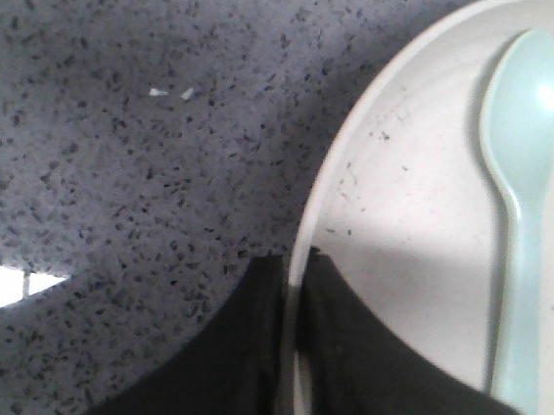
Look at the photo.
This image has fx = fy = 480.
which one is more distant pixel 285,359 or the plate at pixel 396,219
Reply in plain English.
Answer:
I think the plate at pixel 396,219.
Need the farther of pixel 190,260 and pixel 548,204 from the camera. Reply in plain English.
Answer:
That's pixel 548,204.
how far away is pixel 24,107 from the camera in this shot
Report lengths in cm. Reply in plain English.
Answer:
About 13.0 cm from the camera.
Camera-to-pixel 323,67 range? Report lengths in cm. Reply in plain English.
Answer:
Estimated at 15.1 cm.
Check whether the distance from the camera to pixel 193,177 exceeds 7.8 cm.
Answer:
yes
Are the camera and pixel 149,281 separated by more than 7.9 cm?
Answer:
yes
